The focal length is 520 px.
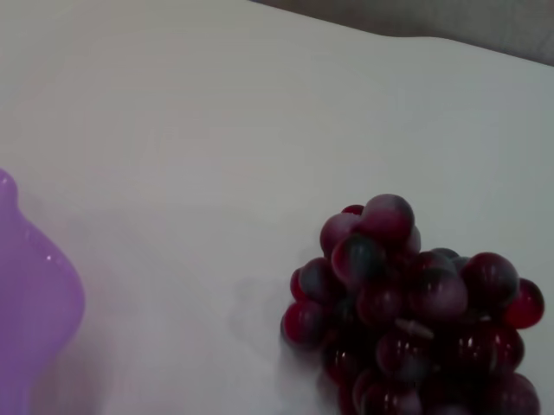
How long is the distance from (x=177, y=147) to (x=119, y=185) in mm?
48

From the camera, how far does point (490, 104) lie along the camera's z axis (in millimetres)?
414

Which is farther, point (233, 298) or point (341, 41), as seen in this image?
point (341, 41)

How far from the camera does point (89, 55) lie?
0.394 meters

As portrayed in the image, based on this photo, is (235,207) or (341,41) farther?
(341,41)

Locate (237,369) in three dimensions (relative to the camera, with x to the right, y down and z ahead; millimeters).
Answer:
(-20, 71, 231)

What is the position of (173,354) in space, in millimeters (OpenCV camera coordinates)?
(-48, 64, 233)

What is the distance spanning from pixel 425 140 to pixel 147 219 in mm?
201

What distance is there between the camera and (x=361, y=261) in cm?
19.7

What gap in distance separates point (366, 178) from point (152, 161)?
0.135m

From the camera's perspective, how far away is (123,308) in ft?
0.809

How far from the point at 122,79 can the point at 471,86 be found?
0.893ft

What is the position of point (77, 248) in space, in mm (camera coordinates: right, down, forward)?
(-104, 20, 268)

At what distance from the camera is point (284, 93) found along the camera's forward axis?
39.2cm

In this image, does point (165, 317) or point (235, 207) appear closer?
point (165, 317)

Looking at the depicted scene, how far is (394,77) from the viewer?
0.425m

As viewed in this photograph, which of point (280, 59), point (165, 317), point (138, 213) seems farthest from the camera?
point (280, 59)

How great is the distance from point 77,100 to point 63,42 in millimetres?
76

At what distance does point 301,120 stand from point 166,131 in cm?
9.4

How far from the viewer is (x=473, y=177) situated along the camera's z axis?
349 mm

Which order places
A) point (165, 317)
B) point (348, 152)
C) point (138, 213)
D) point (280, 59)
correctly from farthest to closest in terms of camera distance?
1. point (280, 59)
2. point (348, 152)
3. point (138, 213)
4. point (165, 317)

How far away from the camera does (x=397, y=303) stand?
19.1 centimetres

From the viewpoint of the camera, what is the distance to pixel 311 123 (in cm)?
37.0
